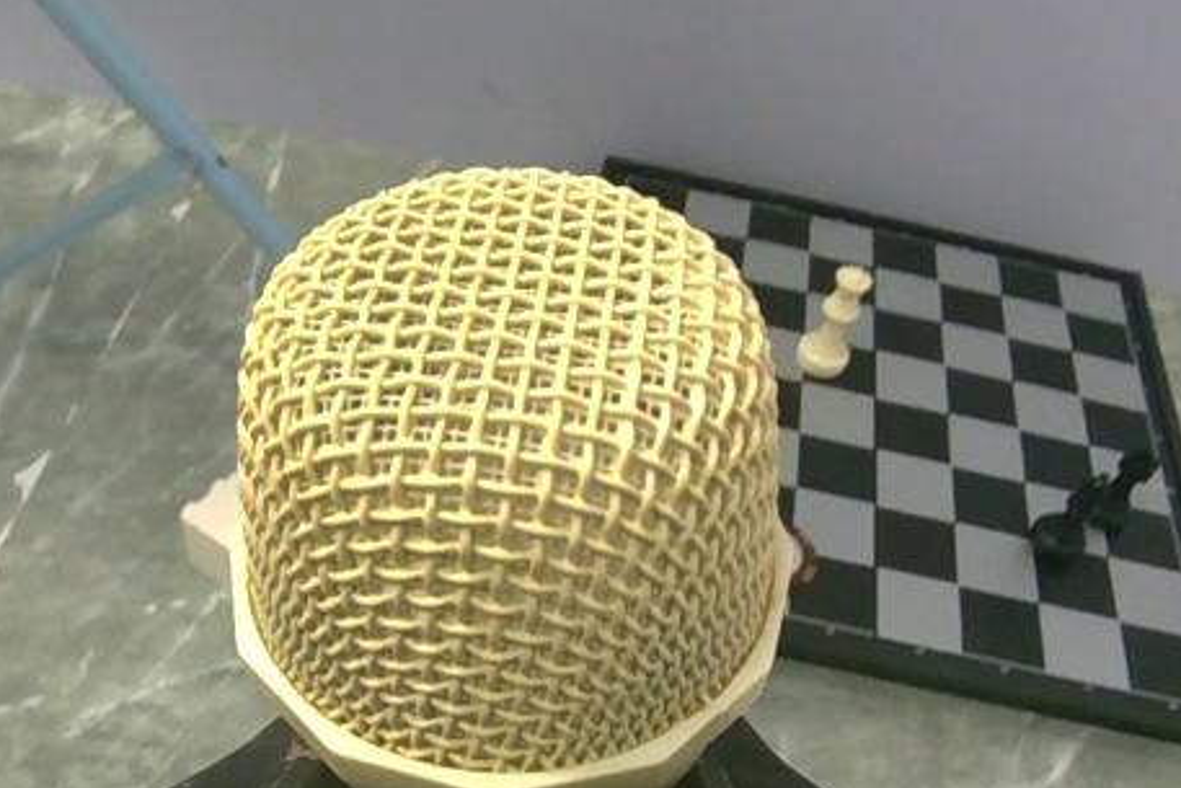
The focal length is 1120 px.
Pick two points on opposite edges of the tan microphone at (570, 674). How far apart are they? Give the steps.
Actual size ≈ 4.4 cm
Opposite edges: (243, 657), (762, 684)
Size in the image = sqrt((762 - 243)^2 + (684 - 657)^2) = 520 px
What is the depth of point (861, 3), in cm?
57.2
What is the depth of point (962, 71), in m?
0.590
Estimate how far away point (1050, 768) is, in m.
0.451
